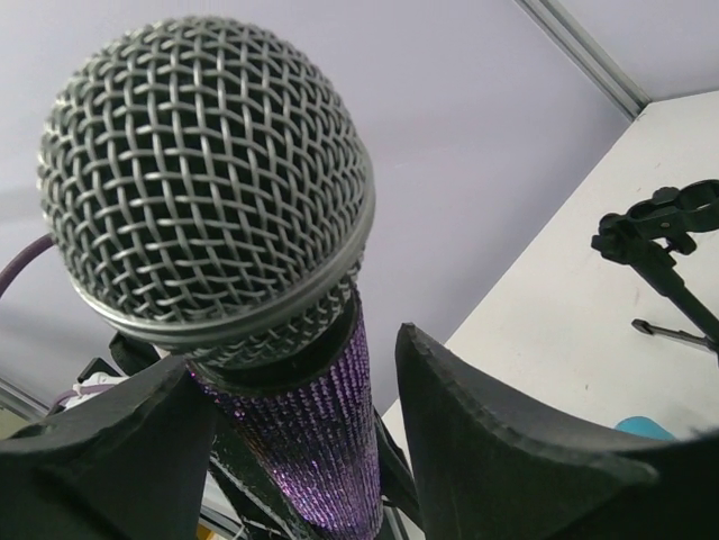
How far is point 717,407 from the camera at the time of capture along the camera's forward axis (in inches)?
16.62

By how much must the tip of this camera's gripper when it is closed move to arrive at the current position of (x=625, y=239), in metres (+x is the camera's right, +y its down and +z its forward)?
(0.200, -0.041, 0.208)

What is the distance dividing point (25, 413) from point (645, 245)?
34.56 inches

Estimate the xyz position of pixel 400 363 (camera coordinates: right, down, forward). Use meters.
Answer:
(0.011, 0.026, 0.137)

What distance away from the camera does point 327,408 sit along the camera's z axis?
0.11 meters

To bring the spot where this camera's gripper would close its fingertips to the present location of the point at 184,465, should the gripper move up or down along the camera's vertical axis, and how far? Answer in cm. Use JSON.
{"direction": "down", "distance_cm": 2.0}

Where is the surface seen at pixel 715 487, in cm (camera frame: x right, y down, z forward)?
(2.6, 1.6, 3.7)

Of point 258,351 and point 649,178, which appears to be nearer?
point 258,351

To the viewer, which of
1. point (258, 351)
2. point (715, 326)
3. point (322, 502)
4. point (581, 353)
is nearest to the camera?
point (258, 351)

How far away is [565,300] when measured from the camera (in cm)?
65.6

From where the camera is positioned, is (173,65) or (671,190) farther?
(671,190)

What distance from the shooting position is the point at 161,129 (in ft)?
0.20

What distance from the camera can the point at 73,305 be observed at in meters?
0.75

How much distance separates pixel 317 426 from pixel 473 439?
4.8 cm

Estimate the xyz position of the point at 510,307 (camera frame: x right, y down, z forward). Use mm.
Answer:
(222, 56, 744)

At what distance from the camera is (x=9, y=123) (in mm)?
680

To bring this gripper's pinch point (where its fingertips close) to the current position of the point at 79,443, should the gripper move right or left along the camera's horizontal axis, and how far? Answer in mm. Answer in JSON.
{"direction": "left", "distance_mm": 20}

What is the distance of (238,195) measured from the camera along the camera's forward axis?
0.215 ft

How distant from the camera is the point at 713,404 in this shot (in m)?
0.43

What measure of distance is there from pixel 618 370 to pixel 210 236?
548 millimetres

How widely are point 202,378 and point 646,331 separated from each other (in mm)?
533

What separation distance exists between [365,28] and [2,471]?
82.7 centimetres

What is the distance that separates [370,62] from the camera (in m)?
0.78

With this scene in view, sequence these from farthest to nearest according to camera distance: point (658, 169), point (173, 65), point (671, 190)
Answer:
point (658, 169), point (671, 190), point (173, 65)

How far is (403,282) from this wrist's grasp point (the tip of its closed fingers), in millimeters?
712
